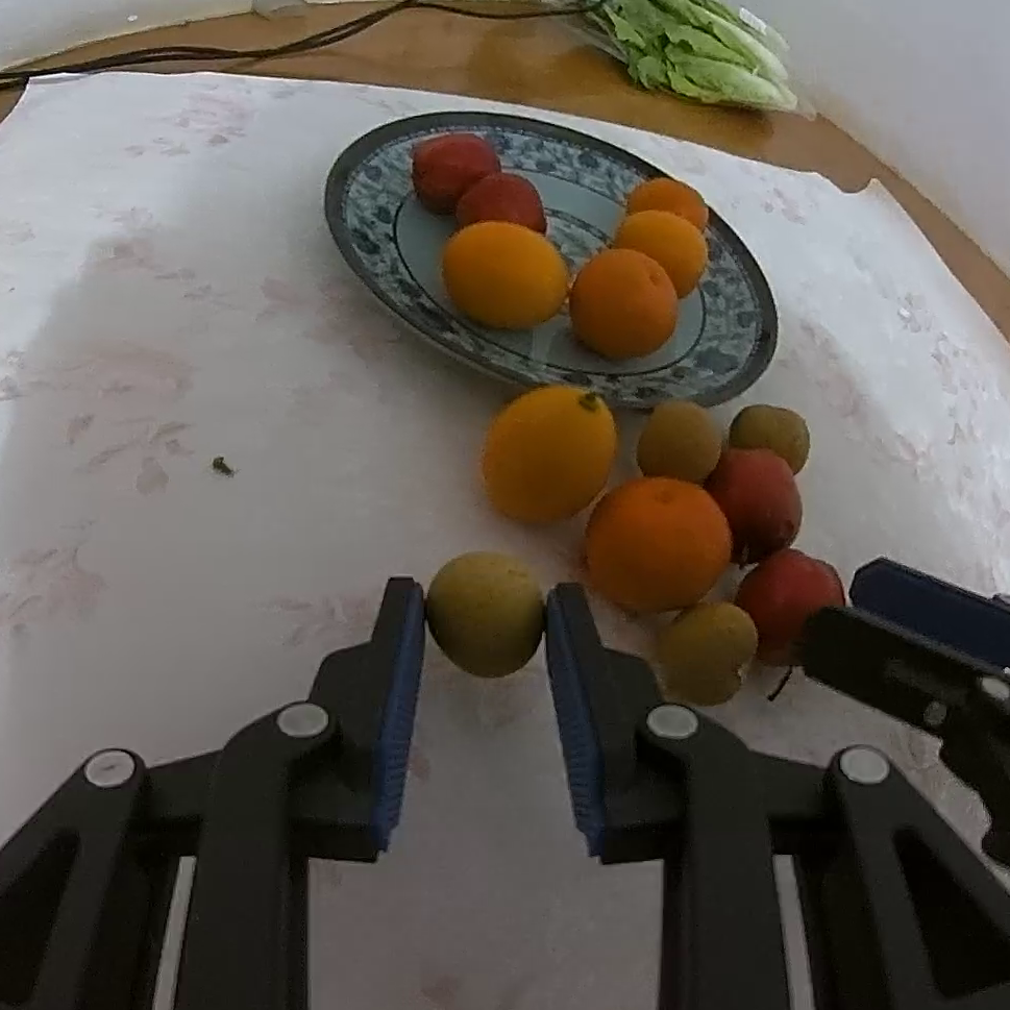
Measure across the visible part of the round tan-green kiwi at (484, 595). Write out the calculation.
Physical size: about 2.4 cm
Opposite edges: (484, 551), (484, 676)
Size in pixels = 676 - 551 = 125 px
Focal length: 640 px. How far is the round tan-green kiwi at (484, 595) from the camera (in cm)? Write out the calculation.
Depth = focal length * physical size / size in pixels = 640 * 2.4 / 125 = 12.3 cm
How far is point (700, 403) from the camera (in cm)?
18.4
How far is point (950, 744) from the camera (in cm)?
9.0
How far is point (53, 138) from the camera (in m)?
0.222
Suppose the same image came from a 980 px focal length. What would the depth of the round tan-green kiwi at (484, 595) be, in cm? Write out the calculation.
Depth = focal length * physical size / size in pixels = 980 * 2.4 / 125 = 18.8 cm
